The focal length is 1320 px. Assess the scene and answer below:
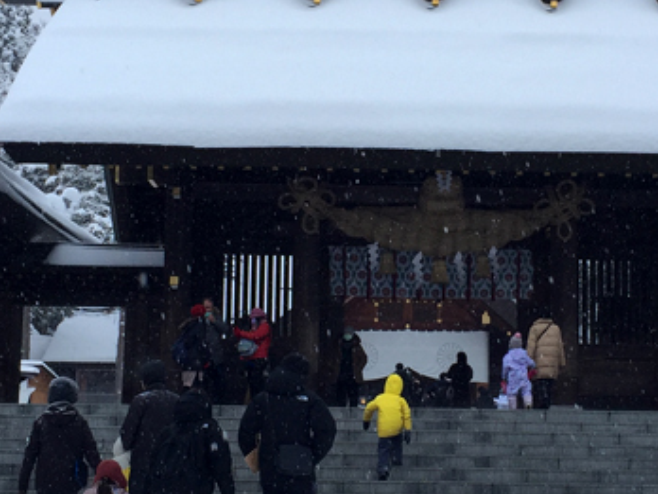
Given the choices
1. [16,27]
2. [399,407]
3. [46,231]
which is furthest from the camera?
[16,27]

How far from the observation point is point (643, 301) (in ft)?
58.7

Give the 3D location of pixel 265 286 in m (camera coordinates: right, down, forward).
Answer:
(-0.85, 0.54, 18.21)

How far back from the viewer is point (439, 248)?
16.8m

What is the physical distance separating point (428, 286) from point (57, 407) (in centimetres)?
943

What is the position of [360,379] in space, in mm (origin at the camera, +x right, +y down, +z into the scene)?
(425, 1772, 17710)

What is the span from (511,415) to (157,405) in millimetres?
5124

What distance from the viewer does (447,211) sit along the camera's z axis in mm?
16834

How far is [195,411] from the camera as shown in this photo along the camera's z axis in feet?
25.0

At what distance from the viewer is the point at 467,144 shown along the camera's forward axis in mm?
15636

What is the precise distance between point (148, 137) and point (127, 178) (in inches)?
78.6

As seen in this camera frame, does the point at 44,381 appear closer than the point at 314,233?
No

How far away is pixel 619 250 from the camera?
58.9 ft

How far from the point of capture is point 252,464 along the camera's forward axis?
26.0 ft

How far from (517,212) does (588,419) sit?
4952 millimetres

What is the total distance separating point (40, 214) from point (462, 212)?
7.08 metres

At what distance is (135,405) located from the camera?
8.17m

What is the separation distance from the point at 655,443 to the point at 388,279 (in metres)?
6.39

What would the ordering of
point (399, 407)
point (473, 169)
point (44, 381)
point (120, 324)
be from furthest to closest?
point (120, 324), point (44, 381), point (473, 169), point (399, 407)

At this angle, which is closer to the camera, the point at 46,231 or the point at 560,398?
the point at 560,398

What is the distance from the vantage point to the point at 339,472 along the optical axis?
11.2 metres

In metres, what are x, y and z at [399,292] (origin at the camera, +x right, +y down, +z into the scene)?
(0.95, 0.61, 17.63)

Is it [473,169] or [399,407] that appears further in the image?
[473,169]
